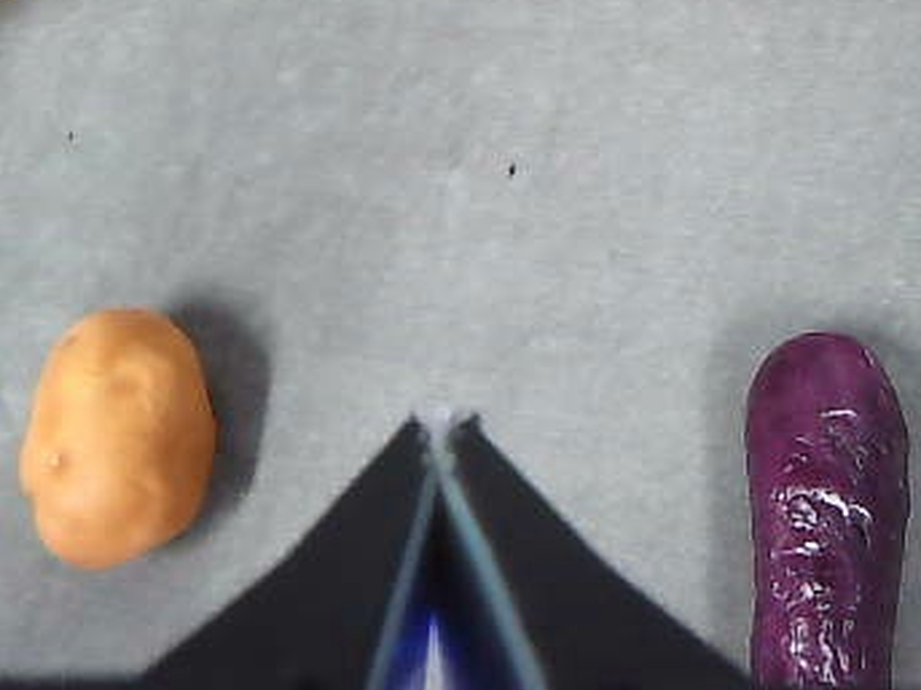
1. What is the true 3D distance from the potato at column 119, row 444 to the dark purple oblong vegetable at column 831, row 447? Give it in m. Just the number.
0.226
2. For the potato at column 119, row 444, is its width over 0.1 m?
no
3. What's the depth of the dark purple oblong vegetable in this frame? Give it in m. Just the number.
0.323
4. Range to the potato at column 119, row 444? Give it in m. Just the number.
0.402
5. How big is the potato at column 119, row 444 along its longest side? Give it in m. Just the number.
0.089
